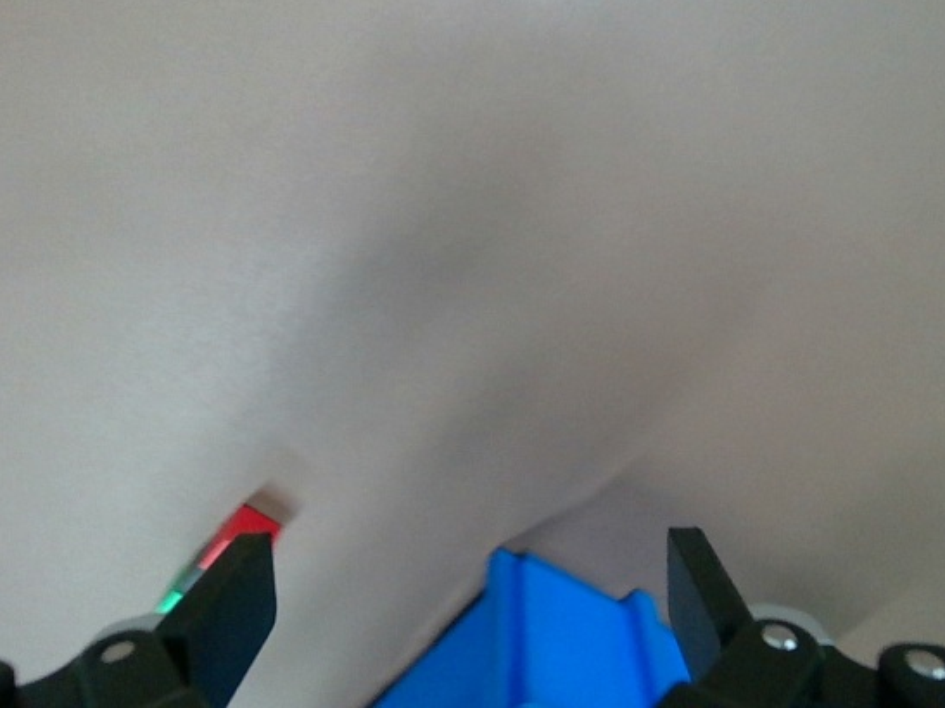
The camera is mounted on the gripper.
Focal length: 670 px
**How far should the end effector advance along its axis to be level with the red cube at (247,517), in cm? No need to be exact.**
31 cm

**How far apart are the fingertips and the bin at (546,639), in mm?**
328 mm

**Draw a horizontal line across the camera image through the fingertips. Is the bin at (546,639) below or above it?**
below

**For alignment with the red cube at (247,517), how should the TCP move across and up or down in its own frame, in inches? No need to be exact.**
7 in to the left, 5 in down

